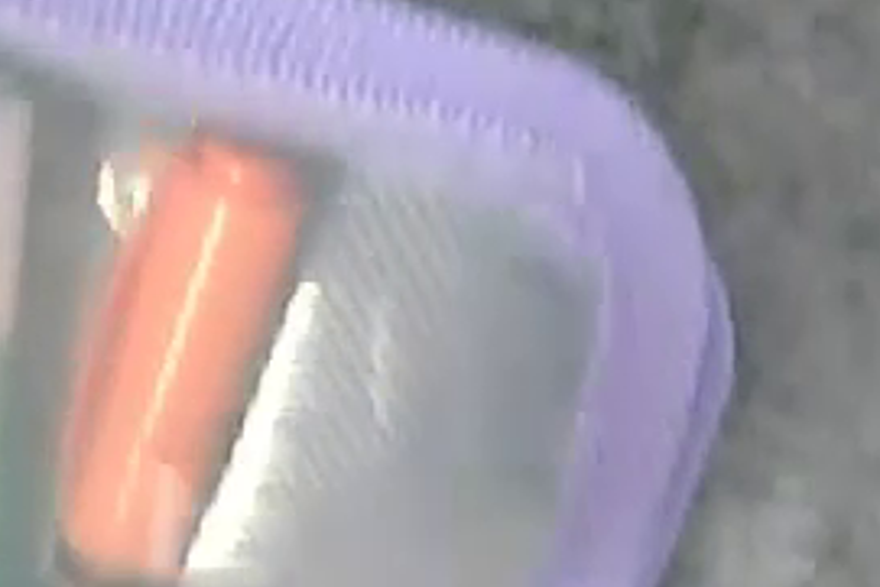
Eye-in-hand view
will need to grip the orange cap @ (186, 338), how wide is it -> About 0.7 in, judging by the image.
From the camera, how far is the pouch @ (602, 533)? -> 6.2 in or so.
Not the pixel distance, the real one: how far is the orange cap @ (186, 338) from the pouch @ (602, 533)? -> Close to 1.9 in.
